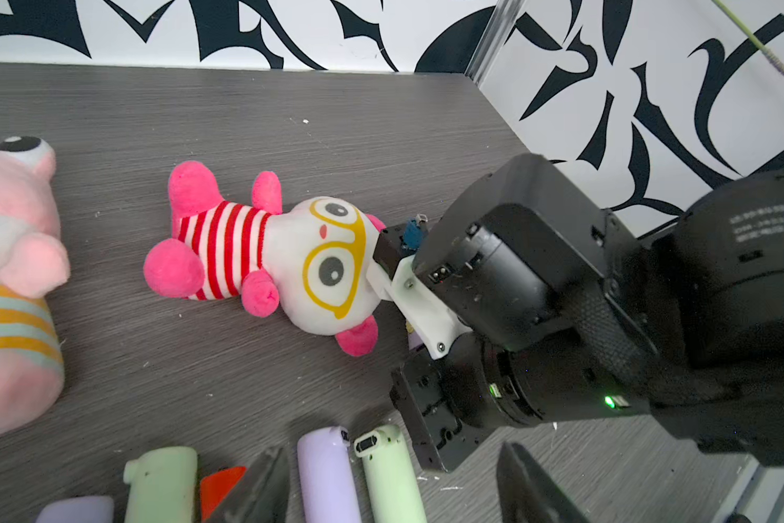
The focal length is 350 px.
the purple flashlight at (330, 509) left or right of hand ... left
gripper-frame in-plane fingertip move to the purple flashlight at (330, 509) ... left: 3.8 cm, then down: 15.2 cm
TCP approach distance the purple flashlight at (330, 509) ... 7.8 cm
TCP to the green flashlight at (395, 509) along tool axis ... 8.9 cm
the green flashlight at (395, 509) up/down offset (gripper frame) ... down: 17.1 cm
